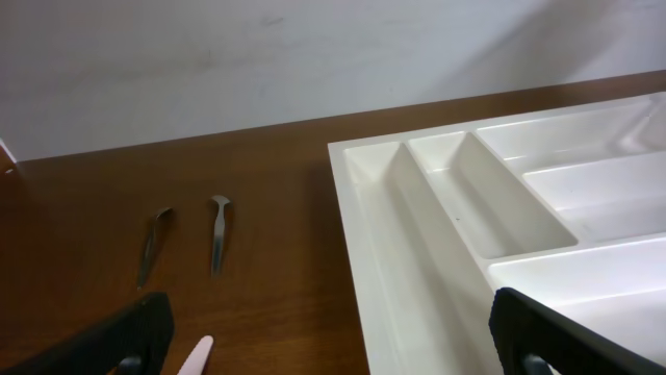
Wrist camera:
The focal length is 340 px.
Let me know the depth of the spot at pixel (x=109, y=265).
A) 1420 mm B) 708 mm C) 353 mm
C) 353 mm
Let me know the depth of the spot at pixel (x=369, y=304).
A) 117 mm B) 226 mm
B) 226 mm
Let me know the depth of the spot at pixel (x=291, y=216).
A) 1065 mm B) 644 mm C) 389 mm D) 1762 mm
C) 389 mm
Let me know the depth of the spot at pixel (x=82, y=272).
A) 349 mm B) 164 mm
A) 349 mm
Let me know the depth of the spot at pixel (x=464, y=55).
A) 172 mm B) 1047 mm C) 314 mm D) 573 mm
D) 573 mm
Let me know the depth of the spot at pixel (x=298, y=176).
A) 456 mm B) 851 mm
A) 456 mm
